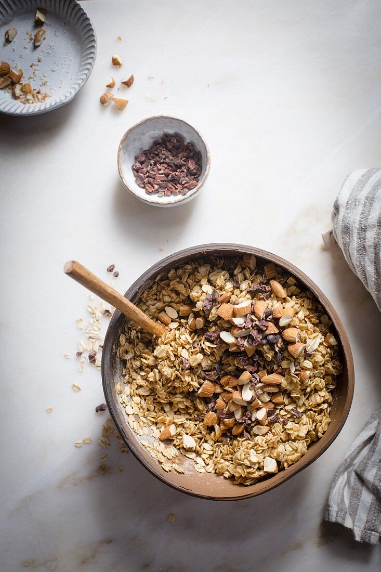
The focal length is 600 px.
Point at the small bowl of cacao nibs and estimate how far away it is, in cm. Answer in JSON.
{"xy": [163, 161], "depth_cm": 68.4}
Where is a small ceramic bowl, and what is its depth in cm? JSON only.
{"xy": [144, 141], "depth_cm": 68.9}
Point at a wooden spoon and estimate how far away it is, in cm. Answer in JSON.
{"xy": [113, 297], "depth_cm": 54.8}
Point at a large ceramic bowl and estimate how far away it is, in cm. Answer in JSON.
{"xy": [211, 479], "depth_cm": 60.8}
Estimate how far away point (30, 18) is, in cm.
70.8
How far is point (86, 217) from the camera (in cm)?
70.1
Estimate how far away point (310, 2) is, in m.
0.70
